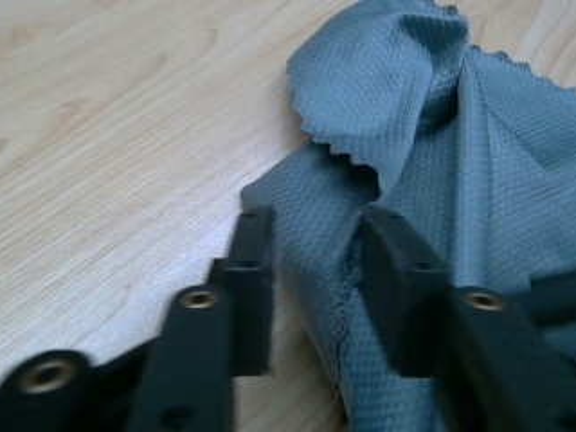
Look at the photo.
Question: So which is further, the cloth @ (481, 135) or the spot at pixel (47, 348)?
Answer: cloth @ (481, 135)

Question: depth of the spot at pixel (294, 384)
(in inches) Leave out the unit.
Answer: 5.0

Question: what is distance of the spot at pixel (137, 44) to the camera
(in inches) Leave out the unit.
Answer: 7.9

